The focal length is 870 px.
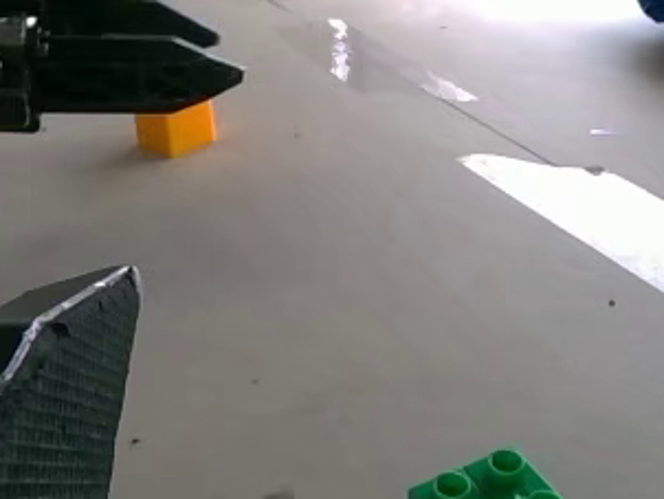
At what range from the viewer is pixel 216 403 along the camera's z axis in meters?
0.29

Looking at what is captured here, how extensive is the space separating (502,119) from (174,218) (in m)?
0.20

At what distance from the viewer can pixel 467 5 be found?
0.70 meters

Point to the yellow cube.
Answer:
(174, 126)

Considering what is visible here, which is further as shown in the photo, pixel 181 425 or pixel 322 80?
pixel 322 80

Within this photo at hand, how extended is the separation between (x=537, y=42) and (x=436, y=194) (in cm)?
24.7

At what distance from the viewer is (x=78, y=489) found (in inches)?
3.33

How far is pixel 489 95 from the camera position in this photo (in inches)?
20.70

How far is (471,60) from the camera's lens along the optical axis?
1.908 ft

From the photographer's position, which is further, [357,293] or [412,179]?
[412,179]

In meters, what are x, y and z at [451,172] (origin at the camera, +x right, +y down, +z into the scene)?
(0.060, -0.038, 0.435)

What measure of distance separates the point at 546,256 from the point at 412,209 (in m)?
0.07

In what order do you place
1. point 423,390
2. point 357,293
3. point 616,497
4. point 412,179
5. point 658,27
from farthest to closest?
1. point 658,27
2. point 412,179
3. point 357,293
4. point 423,390
5. point 616,497

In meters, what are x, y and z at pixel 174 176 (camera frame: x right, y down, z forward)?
(-0.079, -0.036, 0.440)

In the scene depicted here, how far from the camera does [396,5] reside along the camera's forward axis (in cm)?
71.4

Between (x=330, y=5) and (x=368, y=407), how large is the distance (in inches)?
19.86

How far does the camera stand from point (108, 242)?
38.5 centimetres

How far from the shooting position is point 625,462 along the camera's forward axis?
26.1 centimetres
